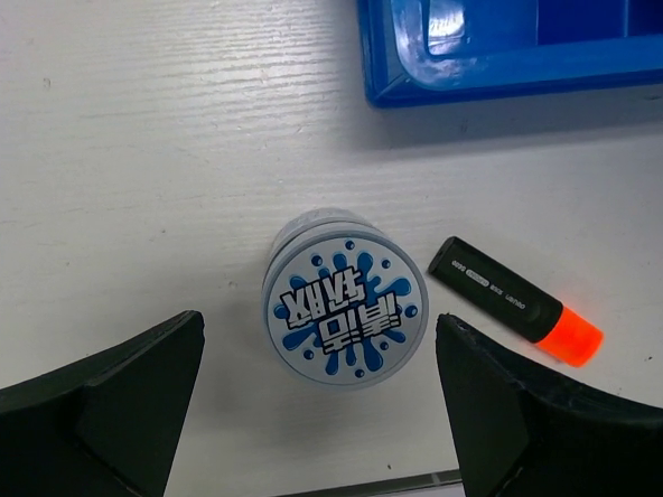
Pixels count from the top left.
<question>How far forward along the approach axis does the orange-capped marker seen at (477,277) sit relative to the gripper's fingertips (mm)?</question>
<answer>Approx. 61 mm.</answer>
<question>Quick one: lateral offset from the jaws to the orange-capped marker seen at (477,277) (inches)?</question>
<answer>From here, 3.1 in right.</answer>
